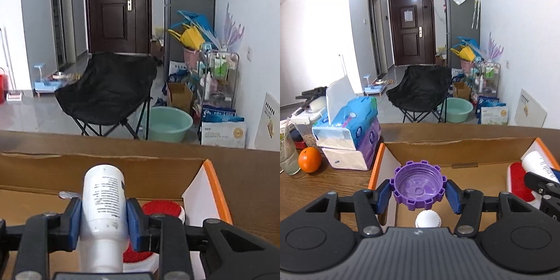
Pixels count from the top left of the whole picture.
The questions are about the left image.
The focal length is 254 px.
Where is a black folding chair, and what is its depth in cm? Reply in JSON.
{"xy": [107, 93], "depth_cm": 160.8}
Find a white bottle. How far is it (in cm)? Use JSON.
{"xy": [104, 205], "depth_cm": 12.7}
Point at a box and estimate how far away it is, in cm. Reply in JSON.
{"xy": [90, 159], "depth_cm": 31.2}
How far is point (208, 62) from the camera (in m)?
1.628
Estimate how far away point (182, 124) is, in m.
1.846
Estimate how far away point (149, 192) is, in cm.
32.7
